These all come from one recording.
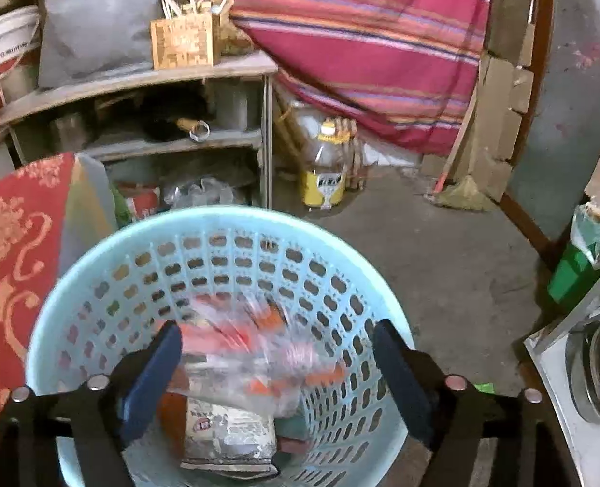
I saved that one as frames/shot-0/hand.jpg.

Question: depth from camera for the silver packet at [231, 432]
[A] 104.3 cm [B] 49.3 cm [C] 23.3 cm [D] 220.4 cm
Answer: C

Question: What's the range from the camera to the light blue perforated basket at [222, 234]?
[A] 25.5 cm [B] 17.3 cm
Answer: A

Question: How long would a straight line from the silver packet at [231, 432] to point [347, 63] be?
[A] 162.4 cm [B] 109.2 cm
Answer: B

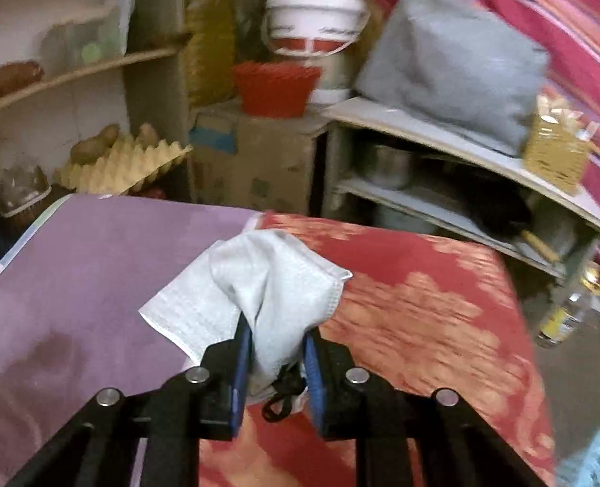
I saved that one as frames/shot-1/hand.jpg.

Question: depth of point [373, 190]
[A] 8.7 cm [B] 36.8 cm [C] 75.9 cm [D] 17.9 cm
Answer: C

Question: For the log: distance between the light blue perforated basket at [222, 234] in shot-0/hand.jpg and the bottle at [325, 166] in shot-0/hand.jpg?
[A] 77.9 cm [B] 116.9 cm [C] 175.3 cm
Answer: A

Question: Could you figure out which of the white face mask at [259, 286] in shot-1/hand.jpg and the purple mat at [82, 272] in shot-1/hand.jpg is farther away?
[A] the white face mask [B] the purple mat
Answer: B

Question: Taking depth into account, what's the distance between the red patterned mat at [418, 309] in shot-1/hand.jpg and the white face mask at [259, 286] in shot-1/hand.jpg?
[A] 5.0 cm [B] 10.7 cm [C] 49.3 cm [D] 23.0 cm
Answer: D

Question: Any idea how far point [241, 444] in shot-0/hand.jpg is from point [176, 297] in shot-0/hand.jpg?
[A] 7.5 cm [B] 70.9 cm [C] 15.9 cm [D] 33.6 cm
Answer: C

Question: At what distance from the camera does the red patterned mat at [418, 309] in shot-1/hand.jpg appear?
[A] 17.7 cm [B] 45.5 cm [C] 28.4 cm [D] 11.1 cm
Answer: C

